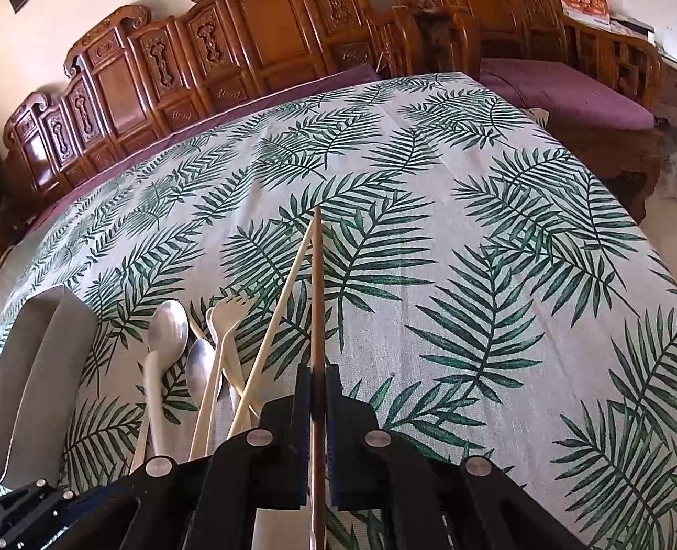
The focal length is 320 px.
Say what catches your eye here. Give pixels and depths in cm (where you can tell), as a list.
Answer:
- dark wooden chopstick (317, 309)
- white fork (228, 330): 18.9 cm
- desk (502, 236): 21.3 cm

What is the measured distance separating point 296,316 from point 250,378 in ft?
0.17

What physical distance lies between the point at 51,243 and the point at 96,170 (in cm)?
98.7

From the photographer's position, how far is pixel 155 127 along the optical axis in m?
1.09

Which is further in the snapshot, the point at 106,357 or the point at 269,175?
the point at 269,175

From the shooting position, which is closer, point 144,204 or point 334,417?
point 334,417

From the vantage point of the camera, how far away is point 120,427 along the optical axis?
17.6 centimetres

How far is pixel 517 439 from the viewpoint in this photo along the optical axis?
12.7 cm

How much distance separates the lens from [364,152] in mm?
330

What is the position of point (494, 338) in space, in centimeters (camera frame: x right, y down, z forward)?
(8.9, 3.5, 16.6)

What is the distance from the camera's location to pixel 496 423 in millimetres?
135

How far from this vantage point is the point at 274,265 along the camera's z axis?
0.807 ft

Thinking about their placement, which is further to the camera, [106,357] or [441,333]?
[106,357]

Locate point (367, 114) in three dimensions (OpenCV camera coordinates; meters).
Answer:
(0.042, -0.221, 0.404)

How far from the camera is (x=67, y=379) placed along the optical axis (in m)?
0.20

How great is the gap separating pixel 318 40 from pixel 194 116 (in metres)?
0.56

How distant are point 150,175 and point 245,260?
38.2 centimetres

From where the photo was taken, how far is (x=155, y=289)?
0.27 meters
